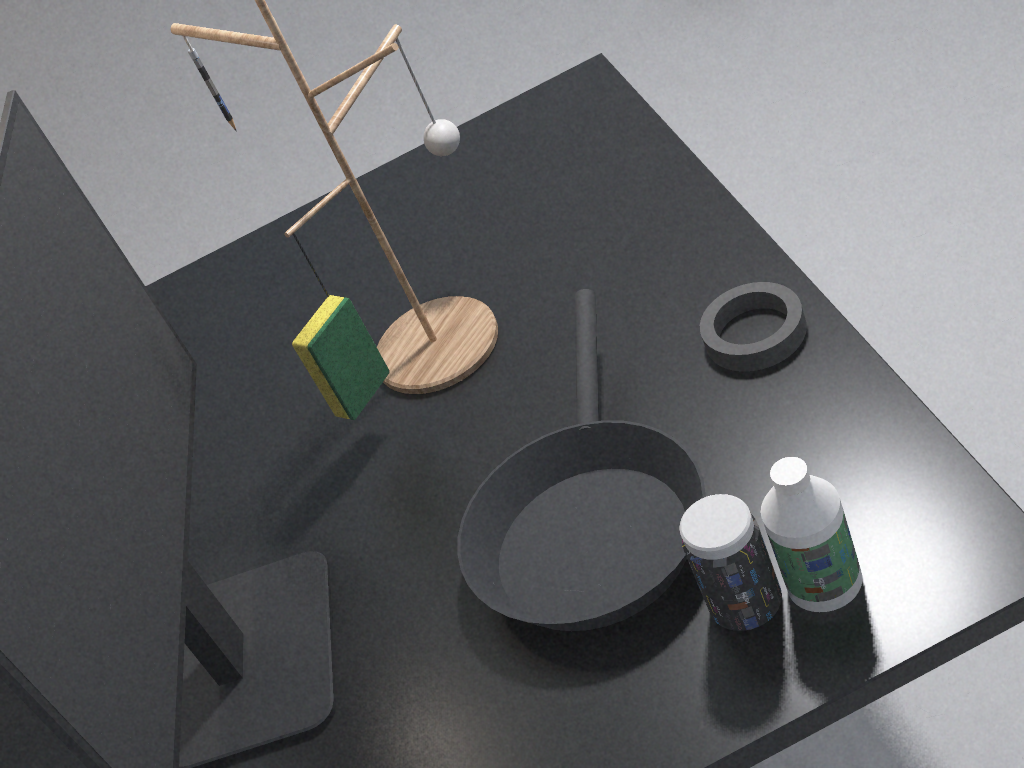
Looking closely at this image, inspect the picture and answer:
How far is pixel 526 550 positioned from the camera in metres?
1.484

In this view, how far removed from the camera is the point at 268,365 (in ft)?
6.002

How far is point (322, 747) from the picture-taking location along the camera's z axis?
4.608 ft

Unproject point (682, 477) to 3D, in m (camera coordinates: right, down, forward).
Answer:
(0.160, 0.088, 1.456)

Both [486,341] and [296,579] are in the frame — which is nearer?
[296,579]

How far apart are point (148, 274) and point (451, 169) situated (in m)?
1.549

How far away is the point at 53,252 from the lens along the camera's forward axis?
1.356 meters

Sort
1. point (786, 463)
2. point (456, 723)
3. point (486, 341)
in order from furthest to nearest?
point (486, 341), point (456, 723), point (786, 463)

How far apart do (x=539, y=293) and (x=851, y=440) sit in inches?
17.56

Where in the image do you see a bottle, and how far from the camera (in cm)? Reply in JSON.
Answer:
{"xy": [810, 538], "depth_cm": 125.9}

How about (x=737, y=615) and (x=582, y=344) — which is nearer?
(x=737, y=615)

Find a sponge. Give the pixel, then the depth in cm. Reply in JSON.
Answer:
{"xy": [341, 357], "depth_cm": 157.7}

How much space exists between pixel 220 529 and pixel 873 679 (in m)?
0.726

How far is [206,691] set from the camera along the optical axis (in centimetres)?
148.6

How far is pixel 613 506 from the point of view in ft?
4.875

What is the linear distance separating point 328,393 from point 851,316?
1.230 m

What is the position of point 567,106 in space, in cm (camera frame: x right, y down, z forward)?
(7.2, -35.8, 200.2)

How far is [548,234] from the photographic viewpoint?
5.990 ft

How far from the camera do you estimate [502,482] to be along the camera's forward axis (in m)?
1.516
